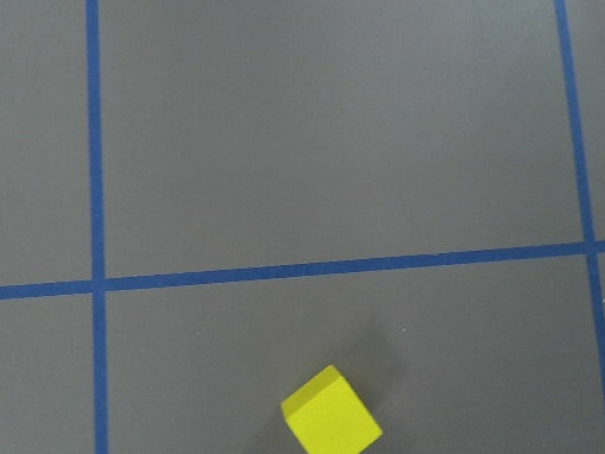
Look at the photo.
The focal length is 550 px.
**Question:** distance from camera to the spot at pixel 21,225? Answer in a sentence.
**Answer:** The depth is 42.5 cm.

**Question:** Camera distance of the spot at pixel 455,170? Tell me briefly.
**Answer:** Somewhere near 46.5 cm.

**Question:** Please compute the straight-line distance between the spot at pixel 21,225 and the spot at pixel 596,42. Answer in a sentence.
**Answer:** I'd say 50.7 cm.

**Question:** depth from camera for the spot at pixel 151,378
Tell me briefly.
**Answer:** 42.6 cm, roughly.

